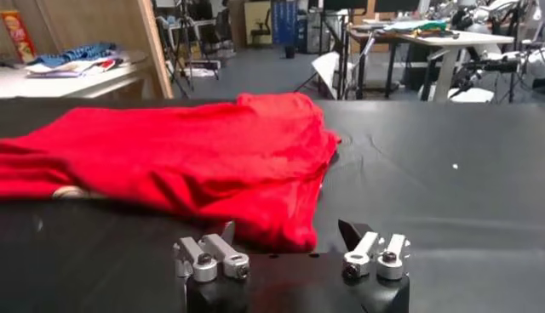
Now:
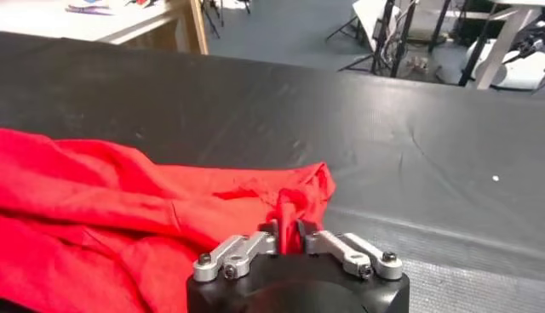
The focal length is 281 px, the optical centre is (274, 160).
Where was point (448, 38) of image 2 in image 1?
[400, 85]
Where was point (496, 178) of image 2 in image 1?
[455, 166]
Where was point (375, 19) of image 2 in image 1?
[332, 71]
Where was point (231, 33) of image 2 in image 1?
[201, 97]
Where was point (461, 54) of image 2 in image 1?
[413, 97]
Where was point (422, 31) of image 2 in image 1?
[377, 81]
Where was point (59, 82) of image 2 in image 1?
[5, 132]
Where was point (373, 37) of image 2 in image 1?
[333, 87]
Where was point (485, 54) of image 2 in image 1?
[432, 93]
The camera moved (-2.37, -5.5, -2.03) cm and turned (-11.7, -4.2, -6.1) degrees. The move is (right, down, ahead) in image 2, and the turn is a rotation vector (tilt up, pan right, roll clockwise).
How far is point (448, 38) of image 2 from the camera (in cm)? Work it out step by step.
Same point in image 1: (400, 85)
Lens distortion: small
Corrected for the turn = (400, 85) rotated by (11.7, 4.2, 6.1) degrees = (448, 32)
Disparity in y = 32 - 38 = -6 px, too small to triangulate
Depth by eye: about 309.2 cm
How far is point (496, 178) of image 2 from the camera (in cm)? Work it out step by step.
Same point in image 1: (455, 166)
Lens distortion: small
Corrected for the turn = (455, 166) rotated by (11.7, 4.2, 6.1) degrees = (489, 129)
Disparity in y = 129 - 178 = -49 px
Pixels from centre = 129 - 160 = -31 px
Depth = (focal length * move down - pixels from centre * move ahead) / disparity = (281 * (-5.5) - (-31) * (-2.03)) / (-49) = (-1545.5 - 62.93) / (-49) = -1608.43 / (-49) = 32.8 cm
